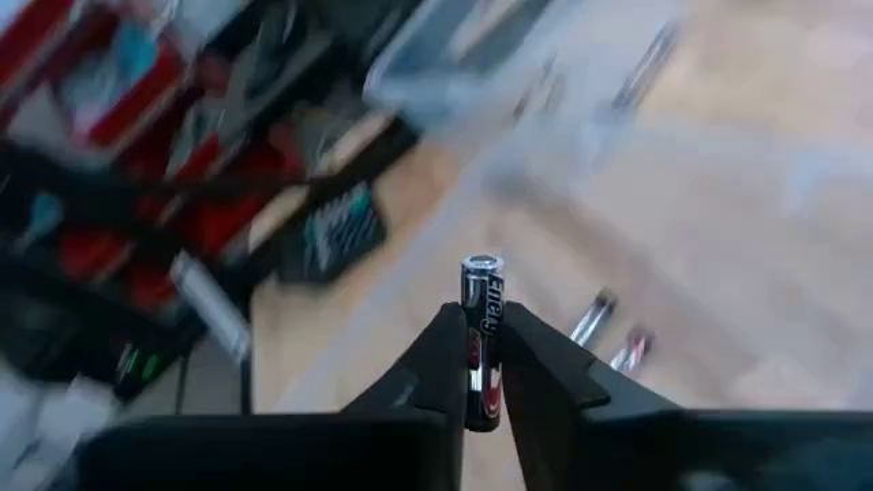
Prompt: Where does the single battery at <480, 315> lie vertically with respect to the gripper's line of approach, according to the wrist camera?
Response: Up 6 mm.

Prompt: Work out how far the single battery at <480, 315> is from the camera's viewpoint.
Response: 100 mm.

